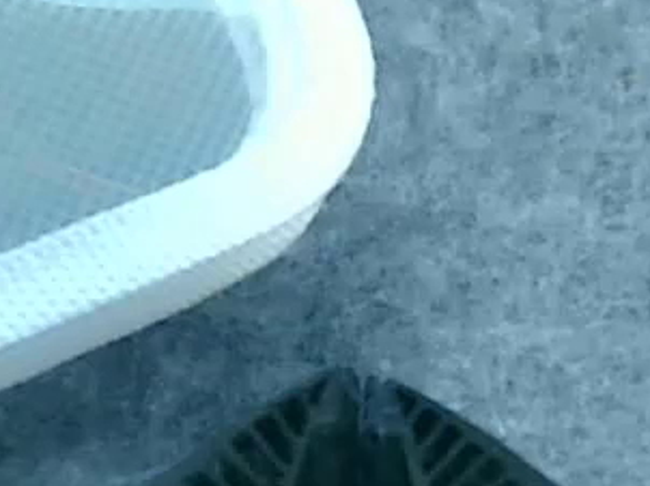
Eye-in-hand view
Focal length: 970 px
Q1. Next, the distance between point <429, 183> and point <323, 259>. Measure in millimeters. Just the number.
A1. 19

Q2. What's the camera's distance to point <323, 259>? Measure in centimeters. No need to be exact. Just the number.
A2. 14

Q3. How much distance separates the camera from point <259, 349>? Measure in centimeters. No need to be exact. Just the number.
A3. 14

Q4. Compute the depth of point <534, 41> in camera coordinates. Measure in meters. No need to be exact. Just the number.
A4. 0.14

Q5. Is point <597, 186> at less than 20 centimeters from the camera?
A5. Yes.

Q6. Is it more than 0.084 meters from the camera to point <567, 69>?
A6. Yes.

